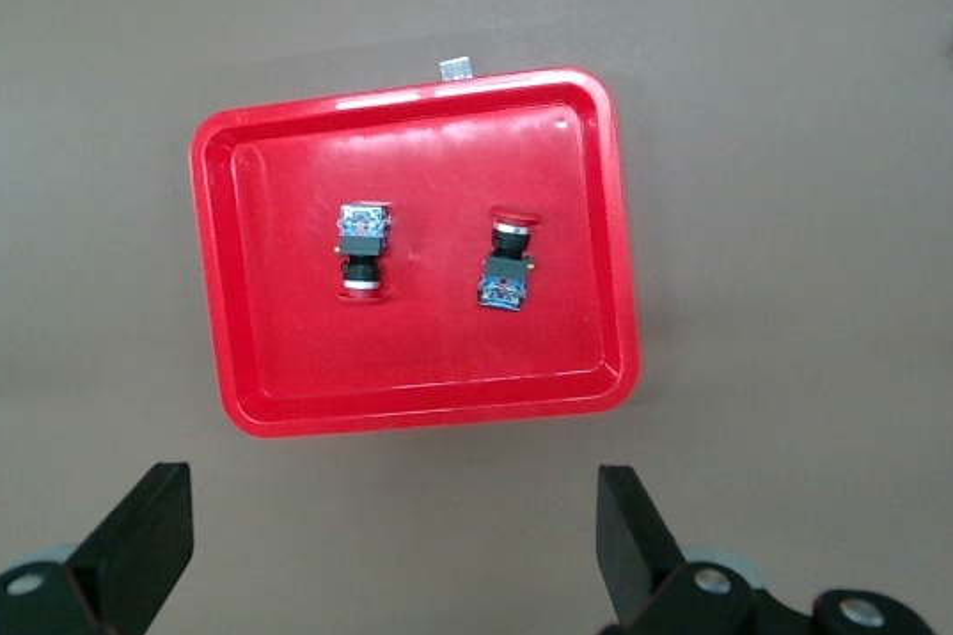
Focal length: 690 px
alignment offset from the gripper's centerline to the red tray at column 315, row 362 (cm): left: 9.7, then down: 9.6
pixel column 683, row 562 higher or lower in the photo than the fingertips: lower
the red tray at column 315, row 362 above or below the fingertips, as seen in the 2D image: above
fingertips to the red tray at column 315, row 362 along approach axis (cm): 41.5
